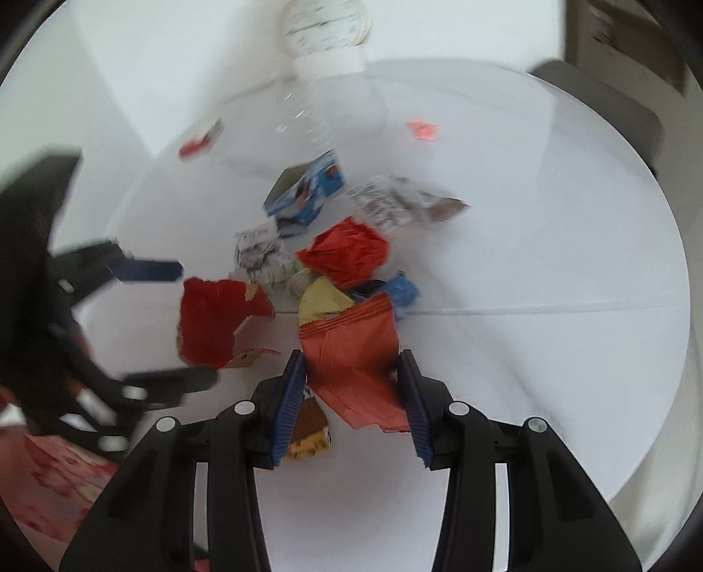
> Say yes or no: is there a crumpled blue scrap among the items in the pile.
Yes, there is.
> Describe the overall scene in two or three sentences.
A black gripper with two fingers reaches over a white round-edged table holding a pile of crumpled wrappers and small torn packaging in various colours. Another dark gripper-like device is blurred at the left. A round dial with a pale face stands at the far edge of the table.
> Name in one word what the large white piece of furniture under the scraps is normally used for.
Dining
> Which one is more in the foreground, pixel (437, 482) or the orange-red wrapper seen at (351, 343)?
The closer one is the orange-red wrapper seen at (351, 343).
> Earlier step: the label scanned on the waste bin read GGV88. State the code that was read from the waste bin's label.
GGV88
